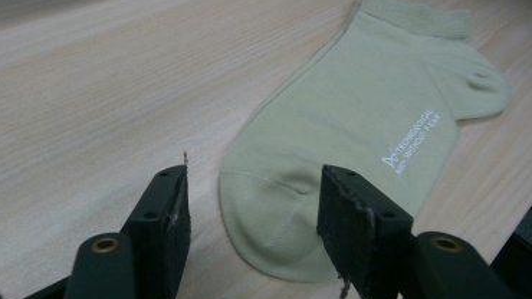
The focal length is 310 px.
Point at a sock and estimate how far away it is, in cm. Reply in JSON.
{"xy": [363, 114], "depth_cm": 15.6}
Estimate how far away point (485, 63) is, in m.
0.194
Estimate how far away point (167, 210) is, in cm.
7.3
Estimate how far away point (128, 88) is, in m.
0.138
